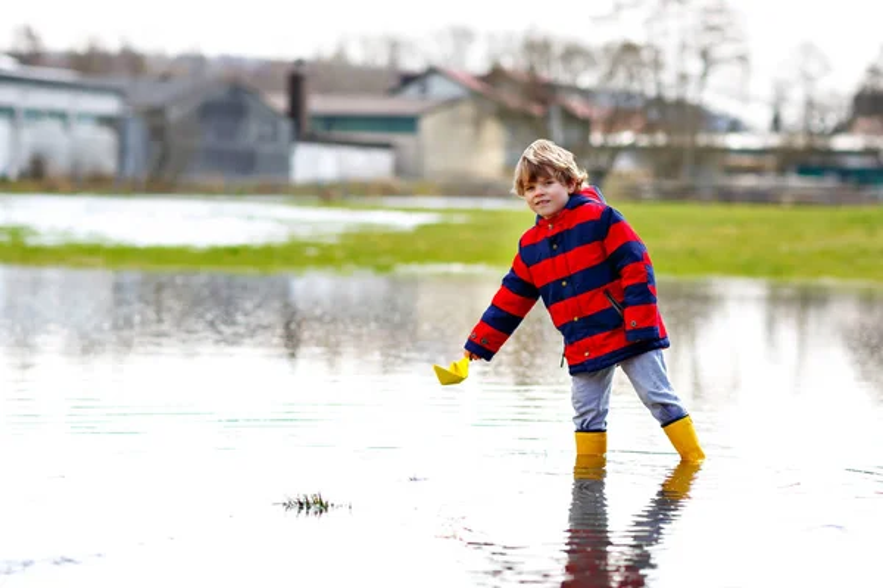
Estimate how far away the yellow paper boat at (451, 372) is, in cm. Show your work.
Edge pixels: (434, 371), (471, 361)
Actual size: about 16.4 cm
Size in pixels = sqrt((471 - 434)^2 + (371 - 361)^2) = 38 px
Focal length: about 1780 px
Depth = focal length * actual size / size in pixels = 1780 * 16.4 / 38 = 768.2 cm
